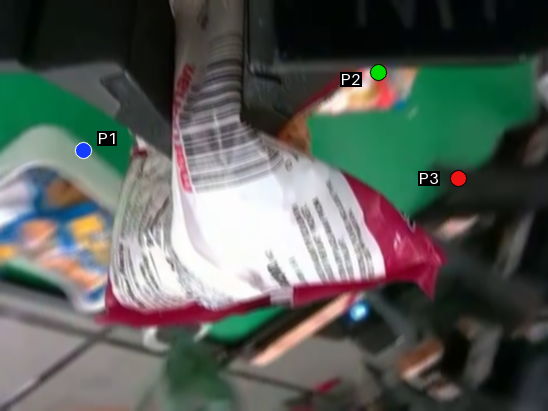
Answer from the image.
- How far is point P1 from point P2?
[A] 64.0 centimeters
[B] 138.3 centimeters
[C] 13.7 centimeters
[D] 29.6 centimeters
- [D] 29.6 centimeters
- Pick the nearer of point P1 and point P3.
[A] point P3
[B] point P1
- [A] point P3
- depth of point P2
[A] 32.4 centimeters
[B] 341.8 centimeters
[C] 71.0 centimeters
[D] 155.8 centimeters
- [A] 32.4 centimeters
